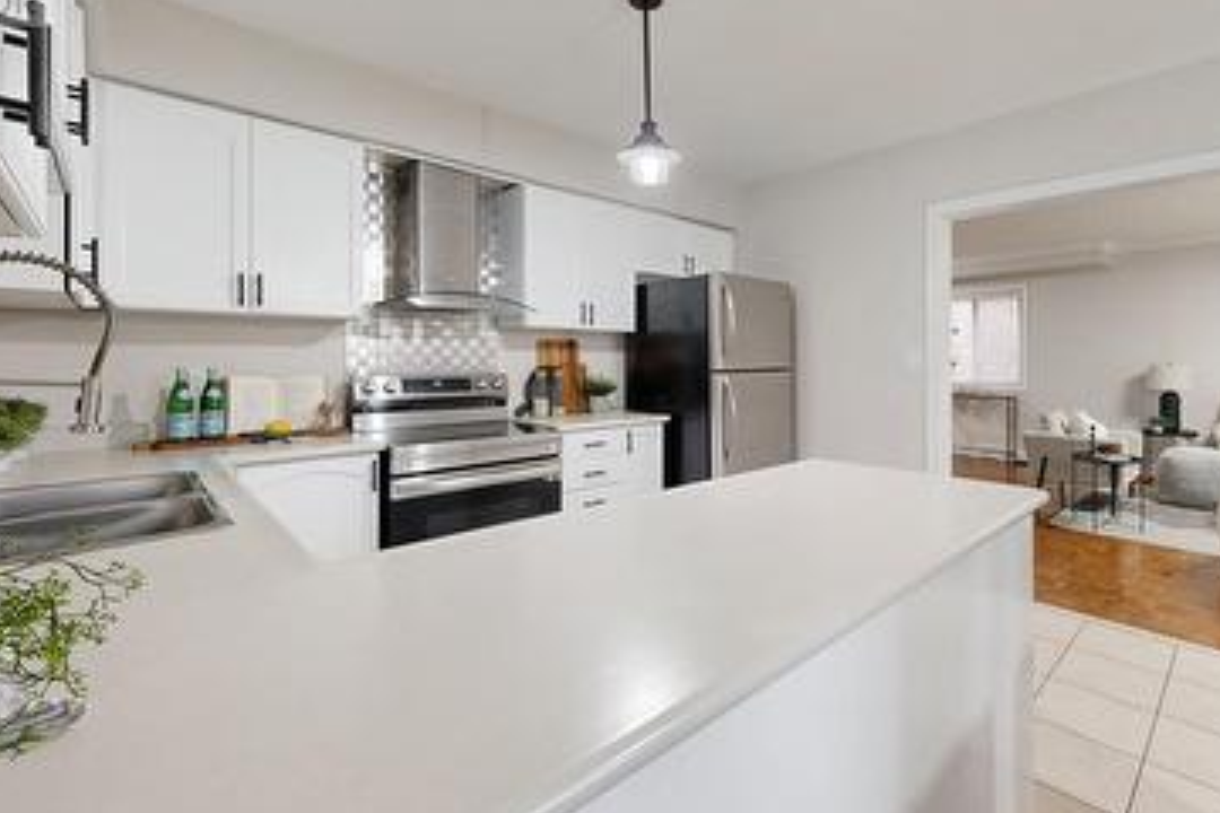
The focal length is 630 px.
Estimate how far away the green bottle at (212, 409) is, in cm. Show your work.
Edge pixels: (214, 371), (212, 439)
Physical size: about 25.7 cm
Apparent size = sqrt((214 - 212)^2 + (439 - 371)^2) = 68 px
Distance = focal length * physical size / apparent size = 630 * 25.7 / 68 = 238.1 cm
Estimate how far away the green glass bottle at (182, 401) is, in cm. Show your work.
Edge pixels: (179, 368), (179, 442)
Physical size: about 27.2 cm
Apparent size = 442 - 368 = 74 px
Distance = focal length * physical size / apparent size = 630 * 27.2 / 74 = 231.6 cm
